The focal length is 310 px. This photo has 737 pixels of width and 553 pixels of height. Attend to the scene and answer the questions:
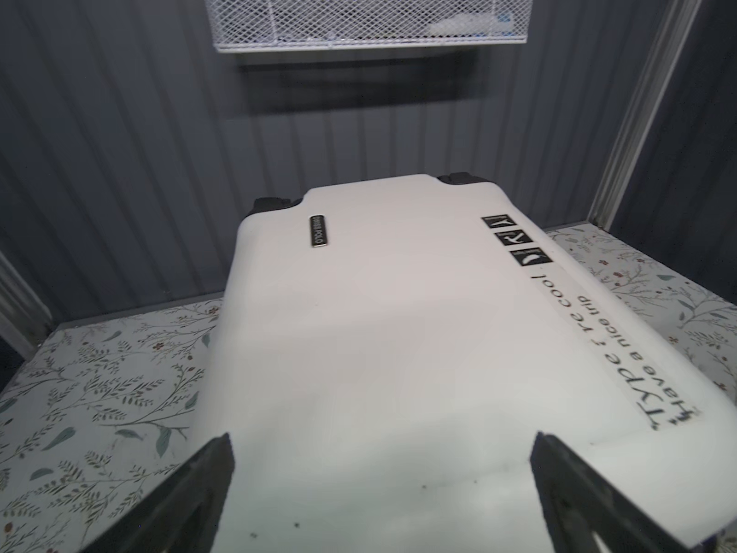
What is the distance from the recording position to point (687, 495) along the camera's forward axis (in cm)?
12.5

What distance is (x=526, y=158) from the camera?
64.1 cm

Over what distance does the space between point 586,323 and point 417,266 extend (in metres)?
0.12

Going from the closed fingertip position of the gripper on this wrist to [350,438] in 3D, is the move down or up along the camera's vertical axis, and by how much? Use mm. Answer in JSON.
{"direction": "down", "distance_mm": 21}

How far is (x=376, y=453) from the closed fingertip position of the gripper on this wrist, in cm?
5.4

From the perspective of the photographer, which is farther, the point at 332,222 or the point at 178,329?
the point at 178,329

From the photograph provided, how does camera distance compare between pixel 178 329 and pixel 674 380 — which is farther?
pixel 178 329

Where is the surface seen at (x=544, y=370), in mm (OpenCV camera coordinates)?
(96, 48, 165)

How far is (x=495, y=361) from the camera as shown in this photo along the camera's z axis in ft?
0.57

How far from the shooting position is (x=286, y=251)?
0.27 metres

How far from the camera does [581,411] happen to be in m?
0.15

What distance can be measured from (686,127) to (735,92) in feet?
0.25

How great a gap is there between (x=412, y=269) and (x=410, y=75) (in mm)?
408

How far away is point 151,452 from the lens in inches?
14.71

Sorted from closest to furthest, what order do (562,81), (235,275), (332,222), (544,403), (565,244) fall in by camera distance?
(544,403) → (235,275) → (332,222) → (562,81) → (565,244)

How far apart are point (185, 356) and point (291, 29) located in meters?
0.44

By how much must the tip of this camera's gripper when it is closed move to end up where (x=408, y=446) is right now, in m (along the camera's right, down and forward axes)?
(0.016, 0.022, 0.049)

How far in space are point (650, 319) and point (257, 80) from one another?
0.70 m

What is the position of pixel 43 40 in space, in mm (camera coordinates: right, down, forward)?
(-397, -270, 398)

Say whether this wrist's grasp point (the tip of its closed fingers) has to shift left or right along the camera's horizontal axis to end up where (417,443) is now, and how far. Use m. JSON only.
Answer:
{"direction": "right", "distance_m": 0.020}

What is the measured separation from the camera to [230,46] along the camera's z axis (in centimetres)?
34.1

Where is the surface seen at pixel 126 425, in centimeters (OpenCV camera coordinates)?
(-30.3, 17.5, 40.3)

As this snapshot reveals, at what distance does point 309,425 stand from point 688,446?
0.17 metres

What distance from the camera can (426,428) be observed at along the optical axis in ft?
0.48

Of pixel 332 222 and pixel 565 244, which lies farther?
pixel 565 244

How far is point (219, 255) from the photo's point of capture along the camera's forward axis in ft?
1.97

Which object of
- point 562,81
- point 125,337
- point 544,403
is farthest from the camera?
point 562,81
